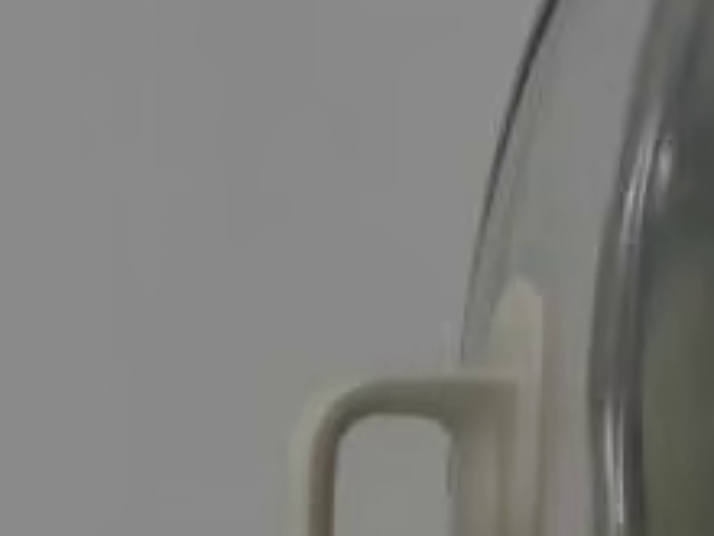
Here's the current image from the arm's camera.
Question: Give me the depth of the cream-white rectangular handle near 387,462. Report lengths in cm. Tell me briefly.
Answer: The camera is separated from the cream-white rectangular handle near 387,462 by 54.4cm.

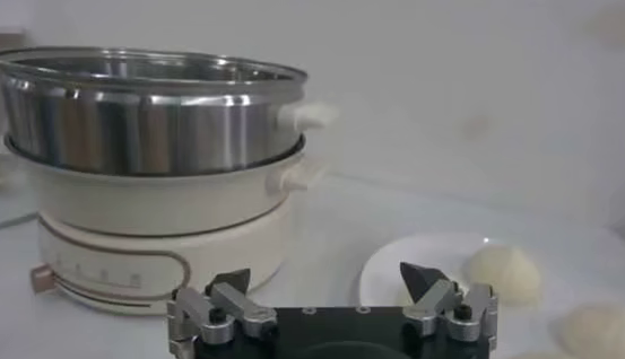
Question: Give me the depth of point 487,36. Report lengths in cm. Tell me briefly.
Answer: The camera is separated from point 487,36 by 60.9cm.

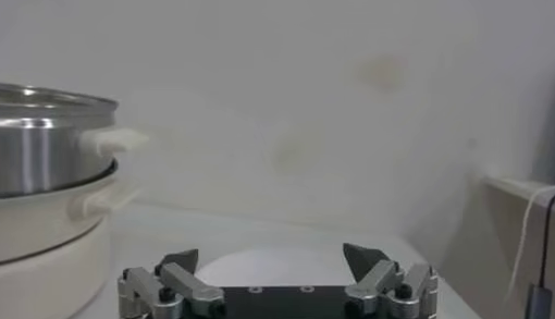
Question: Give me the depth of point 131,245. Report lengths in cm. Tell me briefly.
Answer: The camera is separated from point 131,245 by 54.4cm.

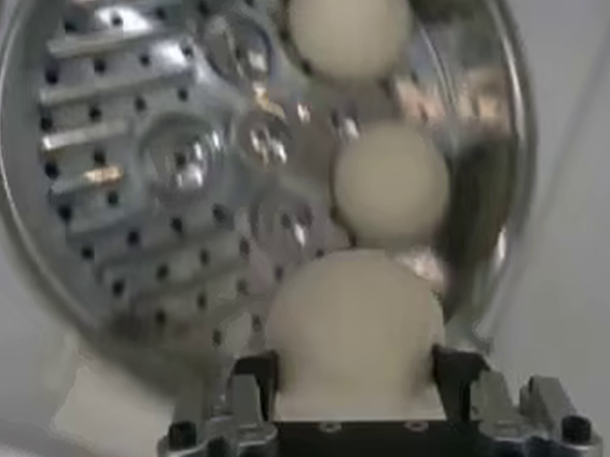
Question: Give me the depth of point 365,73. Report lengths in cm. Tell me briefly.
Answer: The camera is separated from point 365,73 by 36.6cm.

